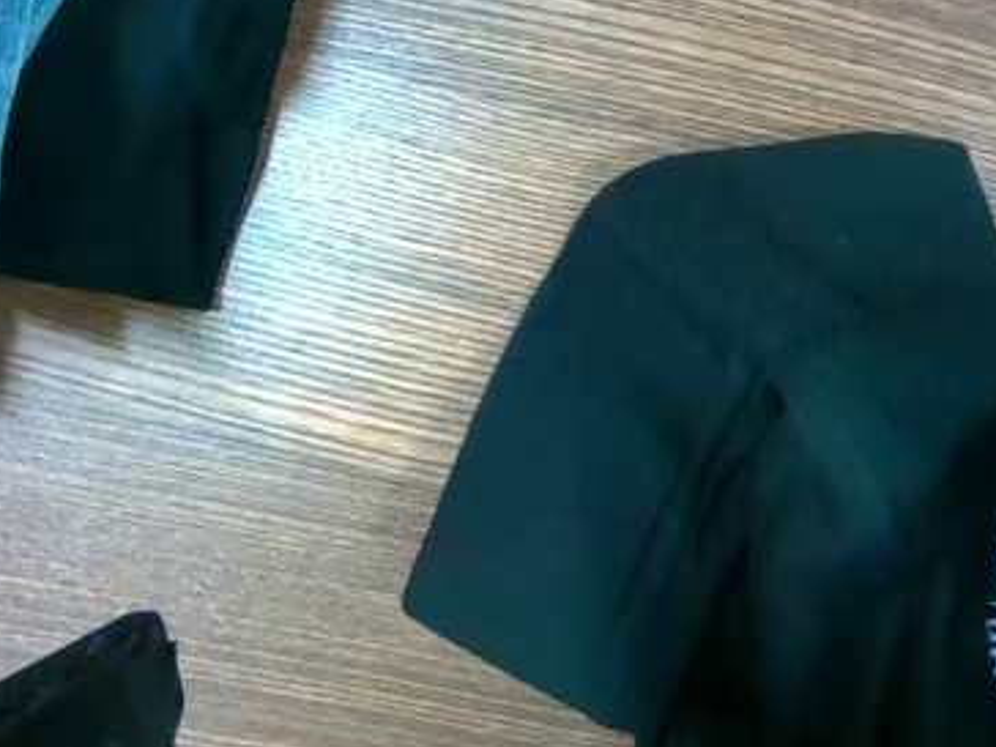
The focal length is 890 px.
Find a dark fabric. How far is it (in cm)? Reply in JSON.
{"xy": [154, 64], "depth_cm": 19.0}
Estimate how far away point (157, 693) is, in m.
0.09
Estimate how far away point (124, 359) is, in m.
0.23
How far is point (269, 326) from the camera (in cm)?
23.1
